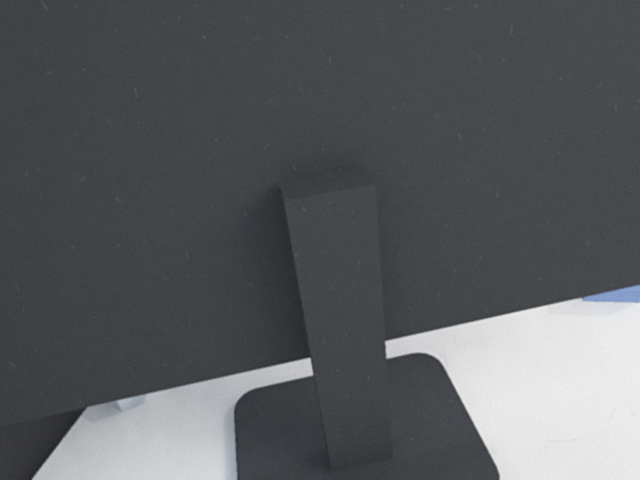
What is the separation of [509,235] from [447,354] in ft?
0.720

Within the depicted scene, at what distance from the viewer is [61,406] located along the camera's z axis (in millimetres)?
382

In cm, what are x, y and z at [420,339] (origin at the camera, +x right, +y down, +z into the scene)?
(11.4, 11.2, 57.7)

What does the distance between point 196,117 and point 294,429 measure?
32.0 cm

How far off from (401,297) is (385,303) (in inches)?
0.51

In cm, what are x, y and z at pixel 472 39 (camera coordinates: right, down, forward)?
(8.8, -11.5, 29.4)

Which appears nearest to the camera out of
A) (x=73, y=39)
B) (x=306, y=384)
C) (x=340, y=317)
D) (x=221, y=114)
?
(x=73, y=39)

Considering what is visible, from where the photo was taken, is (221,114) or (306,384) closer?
(221,114)

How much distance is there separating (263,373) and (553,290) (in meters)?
0.310

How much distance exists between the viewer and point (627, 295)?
583 millimetres

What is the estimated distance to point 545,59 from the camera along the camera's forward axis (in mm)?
309

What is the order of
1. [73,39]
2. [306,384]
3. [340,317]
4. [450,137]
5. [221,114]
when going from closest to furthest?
[73,39]
[221,114]
[450,137]
[340,317]
[306,384]

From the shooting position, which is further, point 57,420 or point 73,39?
point 57,420

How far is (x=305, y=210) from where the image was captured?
0.993ft

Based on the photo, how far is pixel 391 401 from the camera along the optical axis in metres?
0.499

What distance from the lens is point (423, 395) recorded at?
1.642 ft

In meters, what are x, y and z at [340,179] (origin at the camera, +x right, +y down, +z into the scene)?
(0.013, -0.037, 0.312)

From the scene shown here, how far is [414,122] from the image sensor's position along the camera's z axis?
315mm

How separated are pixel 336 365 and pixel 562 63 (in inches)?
9.84

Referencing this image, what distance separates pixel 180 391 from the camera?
0.554m

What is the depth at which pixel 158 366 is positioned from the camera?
1.245 ft

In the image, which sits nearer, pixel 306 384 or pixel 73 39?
pixel 73 39

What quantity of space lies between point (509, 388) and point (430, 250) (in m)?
0.225
